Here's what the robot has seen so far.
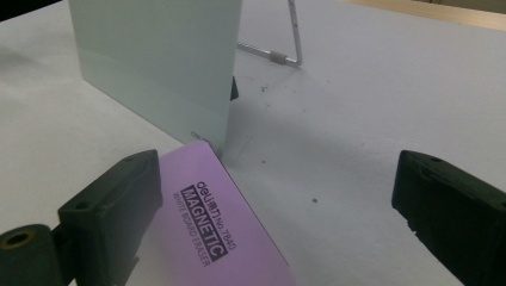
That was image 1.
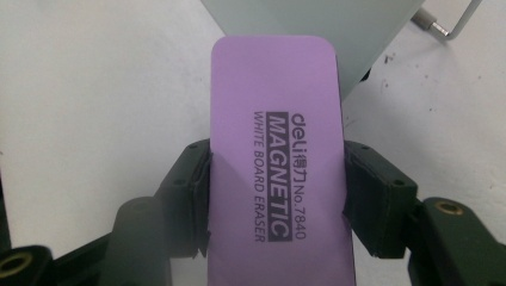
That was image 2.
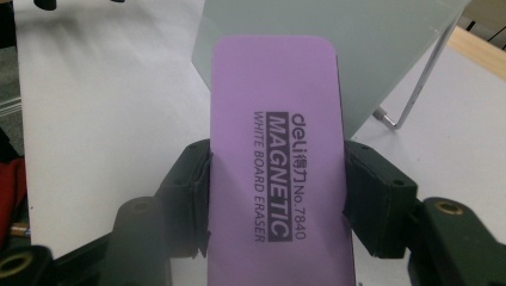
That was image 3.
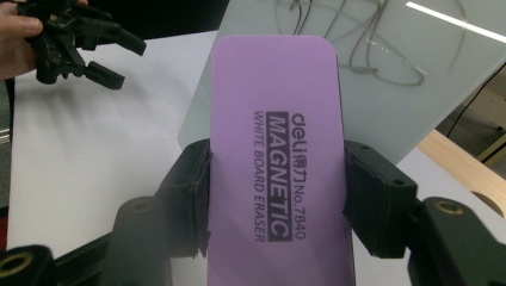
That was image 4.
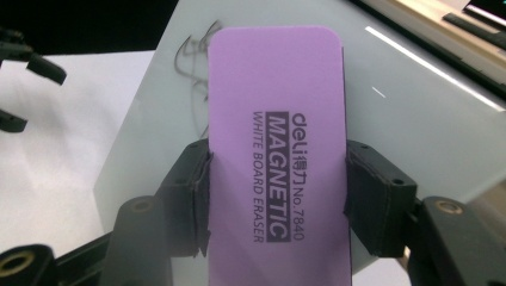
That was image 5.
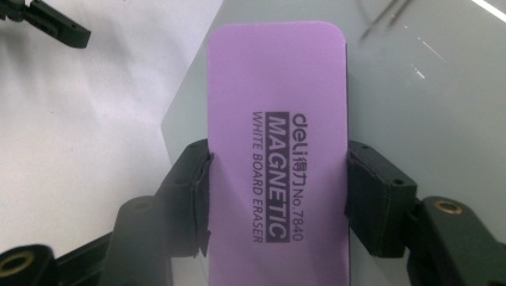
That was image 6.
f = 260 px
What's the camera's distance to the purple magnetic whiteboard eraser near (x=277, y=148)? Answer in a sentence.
I'd estimate 8.7 centimeters.
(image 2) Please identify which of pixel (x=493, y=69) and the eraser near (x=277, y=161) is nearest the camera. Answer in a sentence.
The eraser near (x=277, y=161) is closest.
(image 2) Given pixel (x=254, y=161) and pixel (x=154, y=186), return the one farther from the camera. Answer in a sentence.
The more distant is pixel (x=154, y=186).
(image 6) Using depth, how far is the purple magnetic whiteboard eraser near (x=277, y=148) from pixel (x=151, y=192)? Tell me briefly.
roughly 17.0 centimeters
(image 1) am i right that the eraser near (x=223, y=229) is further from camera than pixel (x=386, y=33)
No.
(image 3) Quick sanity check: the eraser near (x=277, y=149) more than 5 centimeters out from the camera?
Yes.
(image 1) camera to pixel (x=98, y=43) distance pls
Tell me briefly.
Roughly 24.1 centimeters.
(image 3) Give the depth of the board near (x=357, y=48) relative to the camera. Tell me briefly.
Approximately 14.5 centimeters.
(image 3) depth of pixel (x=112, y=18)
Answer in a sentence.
The camera is 36.6 centimeters from pixel (x=112, y=18).
